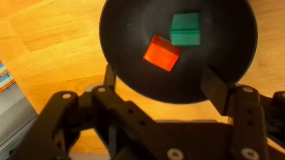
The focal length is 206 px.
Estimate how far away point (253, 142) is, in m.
0.07
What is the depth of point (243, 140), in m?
0.07
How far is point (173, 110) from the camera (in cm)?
37.8
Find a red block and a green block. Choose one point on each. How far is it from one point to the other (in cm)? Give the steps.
Red block: at (163, 53), depth ≈ 28.0 cm
Green block: at (185, 29), depth ≈ 23.3 cm
Offset in the image plane ≈ 3.0 cm
Depth offset = 28.0 - 23.3 = 4.7 cm
Straight-line distance = √(offset in the image plane² + depth offset²) = √(3.0² + 4.7²) = 5.6 cm
